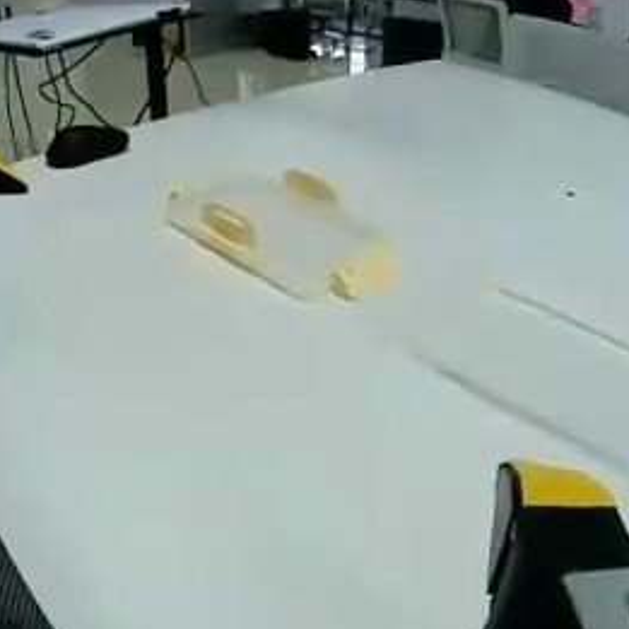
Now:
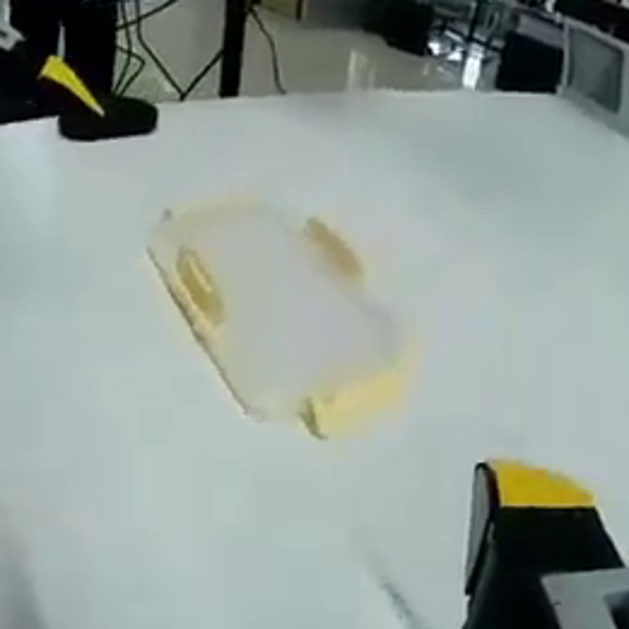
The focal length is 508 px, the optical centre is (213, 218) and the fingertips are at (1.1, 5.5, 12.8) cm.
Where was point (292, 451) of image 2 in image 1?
[337, 311]
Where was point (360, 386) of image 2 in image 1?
[367, 263]
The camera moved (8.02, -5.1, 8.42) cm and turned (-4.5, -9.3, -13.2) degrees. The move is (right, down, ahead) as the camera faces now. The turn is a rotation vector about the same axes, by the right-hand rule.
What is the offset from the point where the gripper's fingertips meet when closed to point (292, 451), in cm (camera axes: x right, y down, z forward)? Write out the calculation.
Same point in image 1: (337, 311)
Lens distortion: too large to triangulate
Estimated depth ≈ 21.9 cm
Right of the camera ≈ 3.7 cm
Down from the camera ≈ 11.0 cm
Offset = (right, down, depth) − fingertips = (3.7, 11.0, 21.9) − (1.1, 5.5, 12.8) = (2.6, 5.5, 9.1) cm
Between the fingers? no
